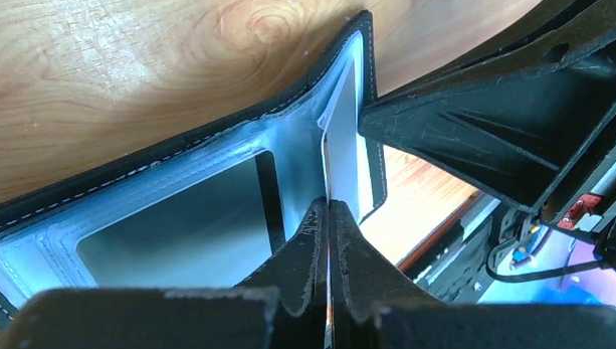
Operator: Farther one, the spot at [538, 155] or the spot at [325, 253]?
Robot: the spot at [538, 155]
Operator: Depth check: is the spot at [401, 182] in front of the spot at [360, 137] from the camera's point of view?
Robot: no
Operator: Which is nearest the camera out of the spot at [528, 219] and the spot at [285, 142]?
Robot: the spot at [285, 142]
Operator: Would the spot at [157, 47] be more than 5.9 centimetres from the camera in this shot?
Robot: yes
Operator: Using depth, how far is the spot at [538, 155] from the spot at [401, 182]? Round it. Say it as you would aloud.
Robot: nine centimetres
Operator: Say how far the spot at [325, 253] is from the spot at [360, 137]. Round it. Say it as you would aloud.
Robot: ten centimetres
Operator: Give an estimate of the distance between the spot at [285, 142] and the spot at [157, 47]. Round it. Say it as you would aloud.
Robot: five centimetres
